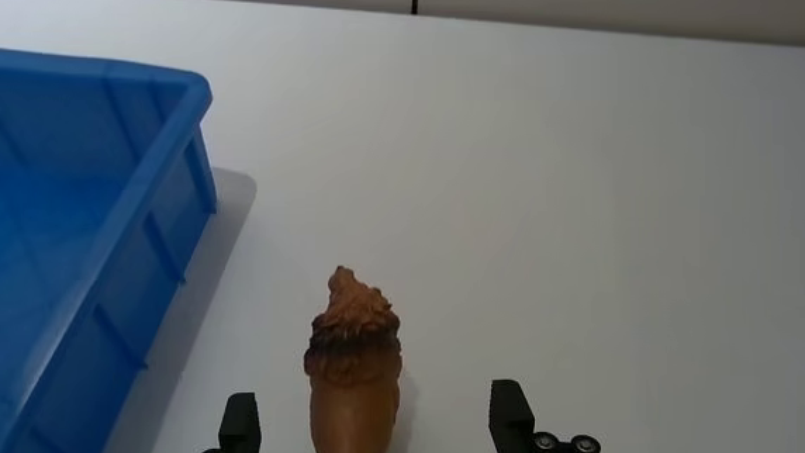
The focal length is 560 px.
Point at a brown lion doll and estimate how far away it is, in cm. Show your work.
Position in the image: (353, 390)
Opposite edges: (310, 395), (398, 395)
Size in the image = 398 - 310 = 88 px
Physical size ≈ 3.0 cm
Depth = focal length · physical size / size in the image = 560 · 3.0 / 88 = 19.1 cm
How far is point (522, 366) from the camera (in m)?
0.24
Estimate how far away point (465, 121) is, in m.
0.35
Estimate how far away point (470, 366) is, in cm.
24.5
